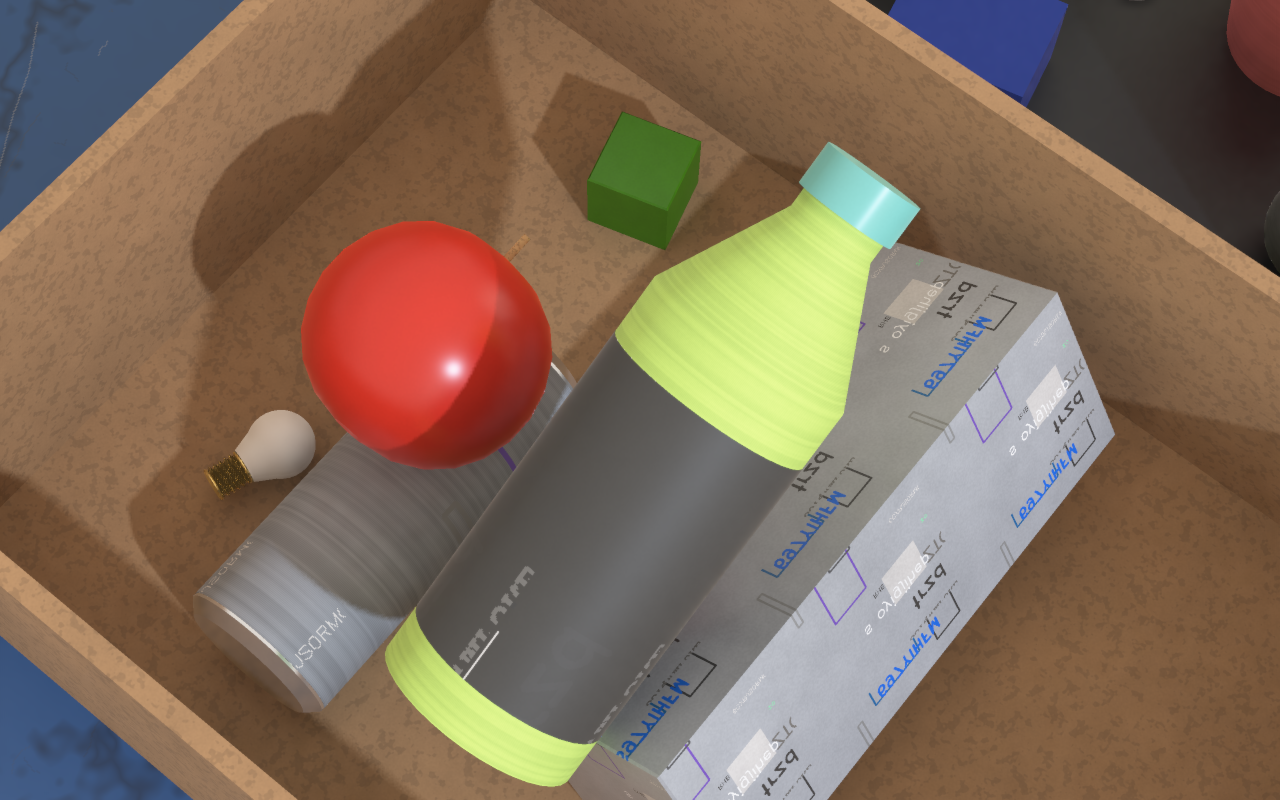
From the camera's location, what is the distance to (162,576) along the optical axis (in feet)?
2.457

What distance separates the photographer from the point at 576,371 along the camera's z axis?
78.1 cm

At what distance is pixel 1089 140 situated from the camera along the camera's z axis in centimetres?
82.1

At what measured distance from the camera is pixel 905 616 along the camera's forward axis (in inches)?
26.94

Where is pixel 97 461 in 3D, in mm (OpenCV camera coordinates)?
(-180, 20, 765)

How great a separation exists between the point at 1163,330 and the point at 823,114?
0.433ft

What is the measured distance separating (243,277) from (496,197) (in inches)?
3.62

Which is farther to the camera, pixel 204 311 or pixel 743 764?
pixel 204 311

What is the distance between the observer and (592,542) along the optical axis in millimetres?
597

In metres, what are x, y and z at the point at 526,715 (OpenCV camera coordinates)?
(-0.030, 0.083, 0.608)

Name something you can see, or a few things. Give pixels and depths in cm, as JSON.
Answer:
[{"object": "bottle", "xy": [648, 481], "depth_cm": 59.3}, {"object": "block", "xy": [643, 180], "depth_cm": 77.8}]

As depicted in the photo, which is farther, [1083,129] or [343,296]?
[1083,129]

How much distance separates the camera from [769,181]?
812 millimetres

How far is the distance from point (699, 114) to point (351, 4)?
139 millimetres

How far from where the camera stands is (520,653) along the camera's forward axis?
23.77 inches

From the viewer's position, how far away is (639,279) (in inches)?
31.32

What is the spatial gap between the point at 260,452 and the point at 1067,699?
27.1 centimetres
